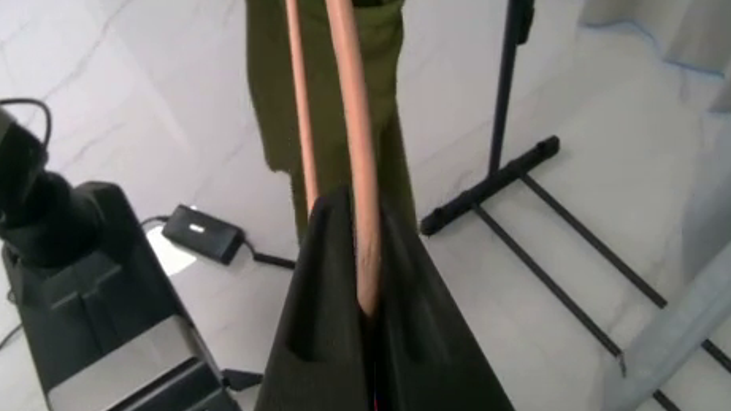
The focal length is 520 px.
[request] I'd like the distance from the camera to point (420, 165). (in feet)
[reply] around 4.5 feet
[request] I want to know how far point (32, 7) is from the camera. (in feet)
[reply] around 6.3 feet
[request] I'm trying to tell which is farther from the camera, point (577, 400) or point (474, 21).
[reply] point (474, 21)
